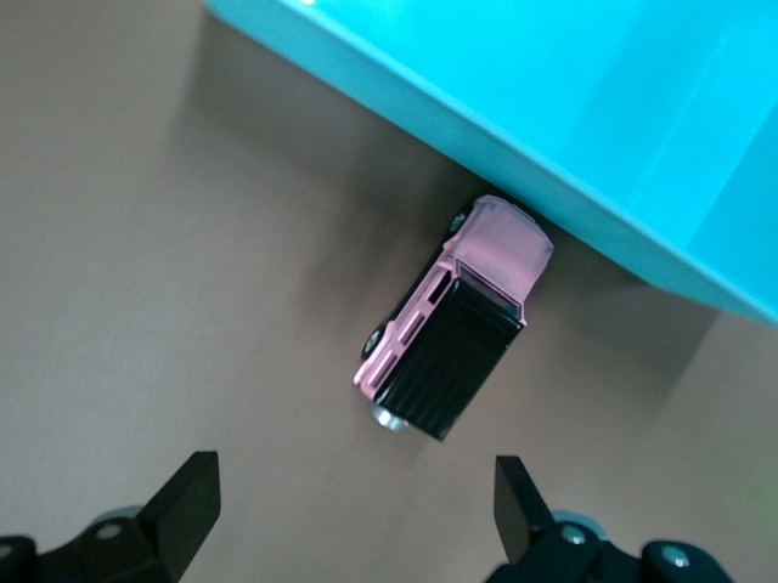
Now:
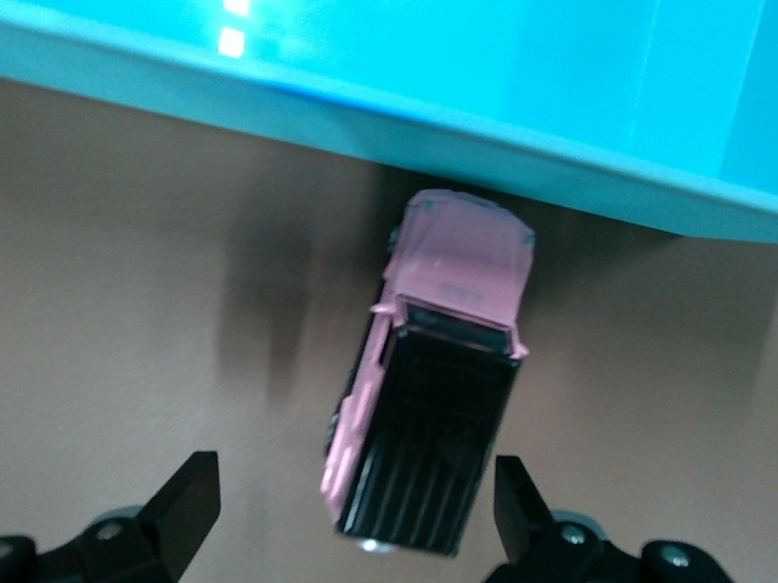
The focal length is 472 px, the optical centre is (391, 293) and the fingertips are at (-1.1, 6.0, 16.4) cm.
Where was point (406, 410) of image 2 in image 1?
[443, 333]
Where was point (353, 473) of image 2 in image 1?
[392, 367]
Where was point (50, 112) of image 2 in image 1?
[253, 58]
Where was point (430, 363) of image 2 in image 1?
[467, 308]
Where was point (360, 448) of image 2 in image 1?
[401, 352]
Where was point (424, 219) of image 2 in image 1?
[487, 214]
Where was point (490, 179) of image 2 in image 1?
[535, 201]
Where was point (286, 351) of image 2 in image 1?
[355, 280]
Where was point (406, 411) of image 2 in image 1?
[443, 334]
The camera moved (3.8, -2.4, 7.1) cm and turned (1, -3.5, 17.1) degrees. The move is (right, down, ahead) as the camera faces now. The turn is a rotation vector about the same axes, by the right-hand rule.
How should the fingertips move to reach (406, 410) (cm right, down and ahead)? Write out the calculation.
Same point in image 1: (443, 333)
Lens distortion: small
Corrected for the turn = (443, 333) rotated by (-1, 3.5, -17.1) degrees = (483, 320)
Parallax in y = 320 - 410 = -90 px
Pixels from centre = 320 - 293 = 27 px
Depth = (focal length × move down - pixels from centre × move ahead) / parallax = (472 × (-2.4) - 27 × 7.1) / (-90) = (-1132.8 - 191.7) / (-90) = -1324.5 / (-90) = 14.7 cm
Right of the camera = (x - centre x) × depth / focal length = (406 - 391) × 14.7 / 472 = 0.5 cm
Down from the camera = (y - centre y) × depth / focal length = (410 - 293) × 14.7 / 472 = 3.6 cm
From the fingertips = (right, down, depth) - fingertips = (0.5, 3.6, 14.7) - (-1.1, 6.0, 16.4) = (1.6, -2.4, -1.7) cm
Is that point where the fingertips would close? no
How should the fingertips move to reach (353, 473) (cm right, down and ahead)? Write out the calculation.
Same point in image 1: (392, 367)
Lens distortion: small
Corrected for the turn = (392, 367) rotated by (-1, 3.5, -17.1) degrees = (444, 368)
Parallax in y = 368 - 473 = -105 px
Pixels from centre = 368 - 293 = 75 px
Depth = (focal length × move down - pixels from centre × move ahead) / parallax = (472 × (-2.4) - 75 × 7.1) / (-105) = (-1132.8 - 532.5) / (-105) = -1665.3 / (-105) = 15.9 cm
Right of the camera = (x - centre x) × depth / focal length = (353 - 391) × 15.9 / 472 = -1.3 cm
Down from the camera = (y - centre y) × depth / focal length = (473 - 293) × 15.9 / 472 = 6.1 cm
From the fingertips = (right, down, depth) - fingertips = (-1.3, 6.1, 15.9) - (-1.1, 6.0, 16.4) = (-0.2, 0.1, -0.5) cm
Is that point where the fingertips would close? yes
